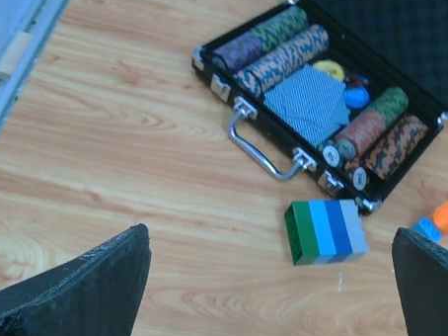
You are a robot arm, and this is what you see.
Could you work out how far sideways the hand must move to line up with the striped toy block at (327, 239)? In centimetres, please. Positive means right.
5.6
Advance the TCP 9 cm along its approach direction: would it remain short of the striped toy block at (327, 239)? Return a boolean.
true
I need to center on the dotted roll at (260, 76). Shift left or right?
left
